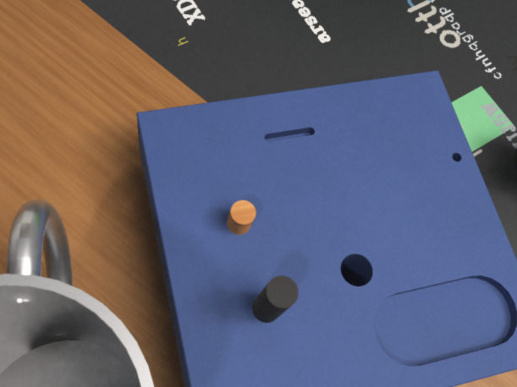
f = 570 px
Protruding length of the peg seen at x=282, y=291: 3.2 cm
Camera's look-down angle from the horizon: 67°
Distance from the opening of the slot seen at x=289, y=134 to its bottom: 0.5 cm
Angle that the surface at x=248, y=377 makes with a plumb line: 90°
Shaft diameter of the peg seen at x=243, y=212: 1.0 cm
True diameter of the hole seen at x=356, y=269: 1.4 cm
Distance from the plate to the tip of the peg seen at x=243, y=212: 1.4 cm
